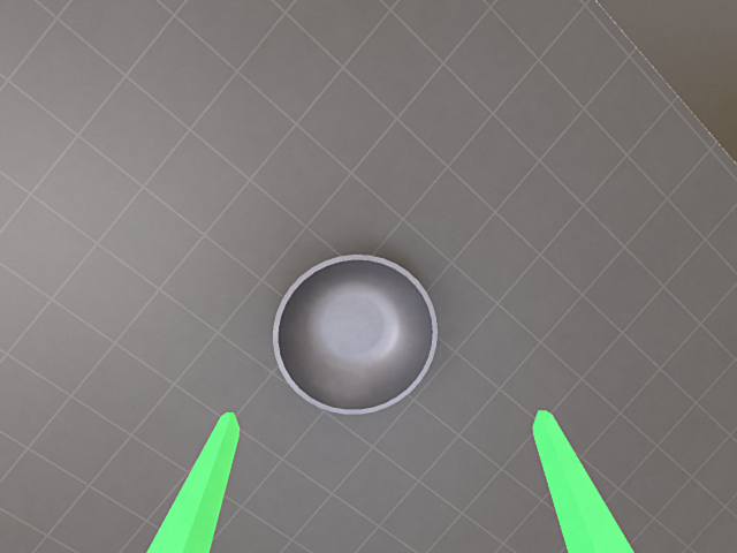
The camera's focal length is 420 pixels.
Give the 3D distance separating the spot at pixel x=545, y=309 and the spot at pixel x=412, y=61.
(1) 18.8 cm (2) 10.0 cm
(1) 18.8 cm
Range to the bowl located at x=355, y=334?
(1) 28.2 cm (2) 15.1 cm
(1) 28.2 cm
Depth estimate for the spot at pixel x=191, y=242, please.
(1) 26.4 cm (2) 8.5 cm (3) 46.5 cm (4) 15.0 cm
(1) 26.4 cm
The spot at pixel x=545, y=309: more than 16 cm from the lens or not?
(1) No (2) Yes
(2) Yes
Please report the distance between the lens and the spot at pixel x=412, y=61.
(1) 6.5 cm (2) 26.3 cm (3) 13.1 cm (4) 3.3 cm
(2) 26.3 cm
Measure the straight-line distance from the spot at pixel x=554, y=51 to the bowl located at x=355, y=334.
(1) 42.9 cm (2) 22.4 cm (3) 11.7 cm (4) 82.1 cm
(2) 22.4 cm
